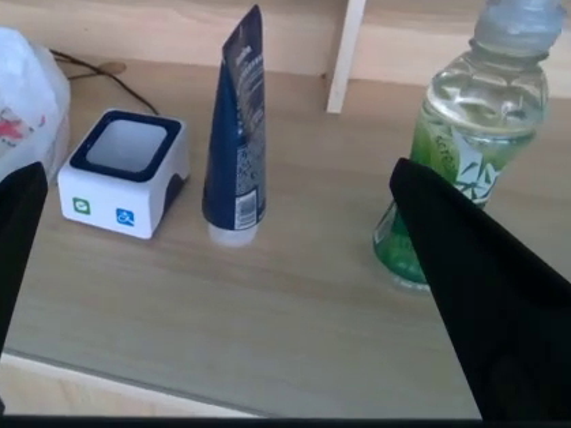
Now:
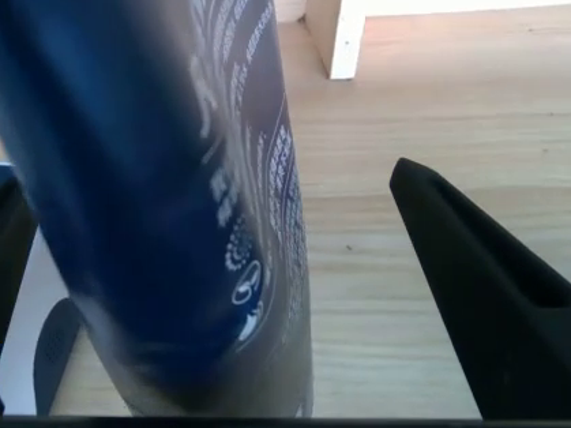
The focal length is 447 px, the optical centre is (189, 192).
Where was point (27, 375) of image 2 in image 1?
[164, 192]
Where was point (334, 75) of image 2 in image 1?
[328, 110]
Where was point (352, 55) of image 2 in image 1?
[339, 100]
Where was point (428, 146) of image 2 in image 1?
[363, 153]
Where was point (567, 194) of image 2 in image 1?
hidden
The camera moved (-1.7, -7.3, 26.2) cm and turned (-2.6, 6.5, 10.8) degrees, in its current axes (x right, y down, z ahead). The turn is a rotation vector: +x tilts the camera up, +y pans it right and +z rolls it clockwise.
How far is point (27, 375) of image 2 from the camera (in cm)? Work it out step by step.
In image 1: (164, 192)
Lens distortion: small
Corrected for the turn = (164, 192) rotated by (2.6, -6.5, -10.8) degrees = (111, 181)
Disparity in y = 181 − 375 = -194 px
Pixels from centre = 181 − 192 = -11 px
Depth = (focal length × move down − pixels from centre × move ahead) ÷ disparity = (447 × (-7.3) − (-11) × 26.2) ÷ (-194) = (-3263.1 − (-288.2)) ÷ (-194) = -2974.9 ÷ (-194) = 15.3 cm
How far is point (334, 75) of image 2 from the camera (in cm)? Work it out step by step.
In image 1: (328, 110)
Lens distortion: small
Corrected for the turn = (328, 110) rotated by (2.6, -6.5, -10.8) degrees = (256, 72)
Disparity in x = 256 − 334 = -78 px
Pixels from centre = 256 − 189 = 67 px
Depth = (focal length × move right − pixels from centre × move ahead) ÷ disparity = (447 × (-1.7) − 67 × 26.2) ÷ (-78) = (-759.9 − 1755.4) ÷ (-78) = -2515.3 ÷ (-78) = 32.2 cm
